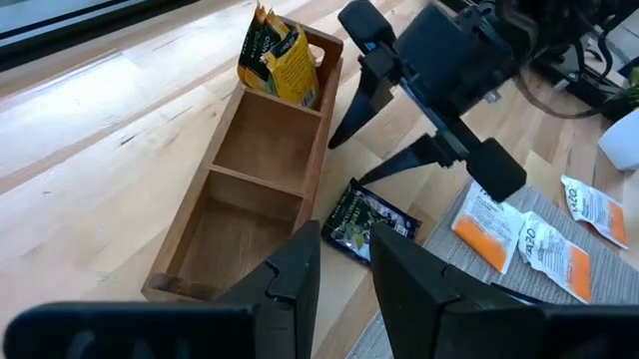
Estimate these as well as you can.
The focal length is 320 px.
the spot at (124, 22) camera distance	310 millimetres
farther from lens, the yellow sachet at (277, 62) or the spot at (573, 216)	The spot at (573, 216)
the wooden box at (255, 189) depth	221 millimetres
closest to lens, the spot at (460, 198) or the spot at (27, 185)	The spot at (27, 185)
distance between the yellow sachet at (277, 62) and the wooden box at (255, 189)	106 millimetres
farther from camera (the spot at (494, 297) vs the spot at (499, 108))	The spot at (499, 108)
